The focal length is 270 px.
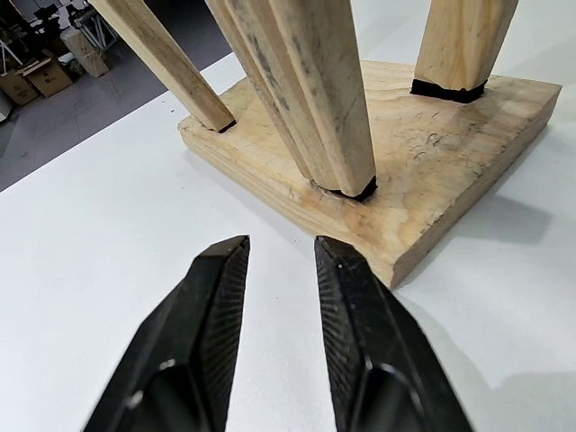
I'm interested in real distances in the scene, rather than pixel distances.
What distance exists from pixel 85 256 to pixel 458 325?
261 mm

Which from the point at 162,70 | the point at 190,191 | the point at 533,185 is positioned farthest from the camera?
the point at 190,191

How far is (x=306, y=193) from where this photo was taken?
0.153 meters

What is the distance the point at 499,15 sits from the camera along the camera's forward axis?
0.119m

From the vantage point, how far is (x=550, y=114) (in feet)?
0.516

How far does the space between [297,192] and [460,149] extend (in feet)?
0.281

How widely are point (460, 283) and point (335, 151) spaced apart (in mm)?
82

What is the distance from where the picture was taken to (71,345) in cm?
17.2

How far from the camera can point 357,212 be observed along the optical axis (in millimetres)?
134

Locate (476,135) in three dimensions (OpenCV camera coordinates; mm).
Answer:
(97, -49, 141)

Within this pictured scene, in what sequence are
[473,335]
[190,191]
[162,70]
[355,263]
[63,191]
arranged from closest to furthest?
[355,263], [473,335], [162,70], [190,191], [63,191]

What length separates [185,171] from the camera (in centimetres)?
25.7

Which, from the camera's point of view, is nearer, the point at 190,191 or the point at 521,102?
the point at 521,102

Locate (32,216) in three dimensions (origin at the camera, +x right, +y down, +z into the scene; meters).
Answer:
(-0.274, -0.015, 0.293)

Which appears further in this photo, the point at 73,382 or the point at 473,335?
the point at 73,382

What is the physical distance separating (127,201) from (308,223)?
0.623 feet

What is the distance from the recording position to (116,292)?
0.617 ft

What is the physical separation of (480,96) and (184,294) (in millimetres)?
188

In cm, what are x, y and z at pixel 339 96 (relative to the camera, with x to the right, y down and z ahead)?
(1.7, -4.4, 9.1)

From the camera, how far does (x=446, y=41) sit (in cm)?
14.1

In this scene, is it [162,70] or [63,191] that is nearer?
[162,70]

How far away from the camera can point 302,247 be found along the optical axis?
164 mm

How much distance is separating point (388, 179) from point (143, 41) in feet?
0.552
